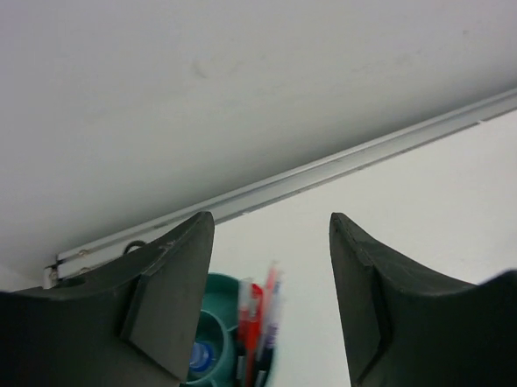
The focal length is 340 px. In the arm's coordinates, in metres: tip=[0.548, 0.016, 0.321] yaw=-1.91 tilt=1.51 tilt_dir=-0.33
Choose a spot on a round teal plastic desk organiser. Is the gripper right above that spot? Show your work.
Round teal plastic desk organiser: pixel (216, 327)
Spot straight below the gripper: (297, 350)
Offset right in the picture ≈ -0.072 m
Offset up in the picture ≈ 0.001 m
Picture right, in the arm's axes = (cos(yaw), sin(yaw)) = (cos(-1.91), sin(-1.91)) = (-0.333, -0.943)
Picture up, in the arm's axes = (-sin(yaw), cos(yaw)) = (0.943, -0.333)
Move = offset right × picture right + offset up × picture up = -0.072 × (-0.333, -0.943) + 0.001 × (0.943, -0.333) = (0.025, 0.068) m
New position = tip + move = (0.548, 0.016) + (0.025, 0.068) = (0.573, 0.084) m
Distance to move = √(0.025² + 0.068²) = 0.072 m
Lined up (within 0.02 m)? 0.072 ≥ 0.02, so no
